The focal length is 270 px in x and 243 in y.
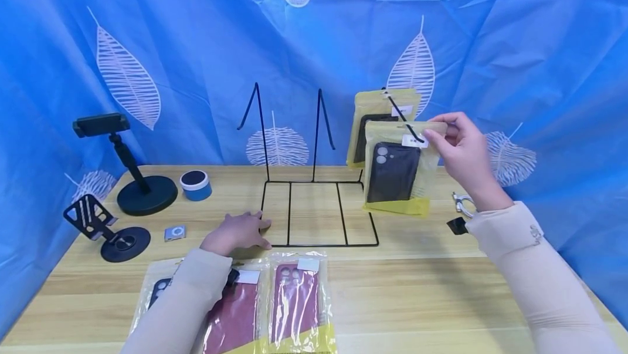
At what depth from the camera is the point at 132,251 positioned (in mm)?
538

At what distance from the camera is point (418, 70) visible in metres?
0.605

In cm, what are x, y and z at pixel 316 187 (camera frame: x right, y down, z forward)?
(0.7, 3.1, 70.9)

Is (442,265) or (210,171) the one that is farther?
(210,171)

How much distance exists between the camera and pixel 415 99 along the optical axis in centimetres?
51.8

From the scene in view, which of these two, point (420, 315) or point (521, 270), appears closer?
point (521, 270)

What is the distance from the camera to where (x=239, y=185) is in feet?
2.310

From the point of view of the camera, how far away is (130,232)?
0.558 metres

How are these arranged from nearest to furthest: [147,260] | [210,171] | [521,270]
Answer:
1. [521,270]
2. [147,260]
3. [210,171]

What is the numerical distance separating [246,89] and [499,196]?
525mm

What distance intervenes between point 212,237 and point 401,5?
0.577 meters

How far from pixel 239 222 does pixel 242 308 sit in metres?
0.157

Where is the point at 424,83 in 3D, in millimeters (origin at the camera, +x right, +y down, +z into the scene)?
(254, -238, 625)

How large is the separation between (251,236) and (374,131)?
294 millimetres

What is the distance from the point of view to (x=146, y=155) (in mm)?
744

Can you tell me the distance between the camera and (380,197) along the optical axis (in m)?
0.508

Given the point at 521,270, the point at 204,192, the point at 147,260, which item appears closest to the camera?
the point at 521,270

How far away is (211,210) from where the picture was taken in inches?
24.76

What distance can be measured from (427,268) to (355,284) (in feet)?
0.508

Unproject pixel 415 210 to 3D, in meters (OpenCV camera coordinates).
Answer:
(0.186, 0.068, 0.504)

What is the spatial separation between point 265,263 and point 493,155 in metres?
0.664

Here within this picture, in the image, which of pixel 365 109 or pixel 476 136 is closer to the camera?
pixel 476 136

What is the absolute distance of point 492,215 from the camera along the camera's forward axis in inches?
15.01
